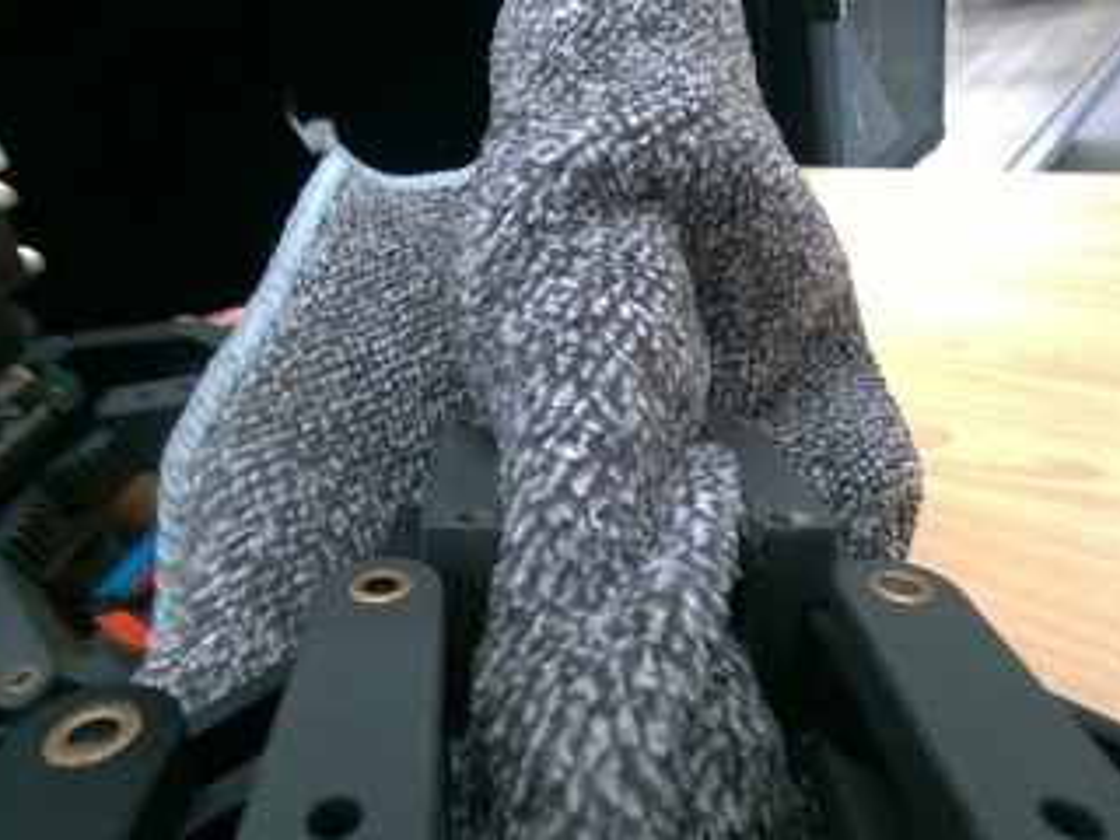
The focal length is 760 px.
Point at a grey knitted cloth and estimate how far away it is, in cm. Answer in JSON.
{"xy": [589, 288], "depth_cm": 8.1}
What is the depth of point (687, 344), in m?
0.084
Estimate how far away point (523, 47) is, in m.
0.096
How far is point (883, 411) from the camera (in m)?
0.115
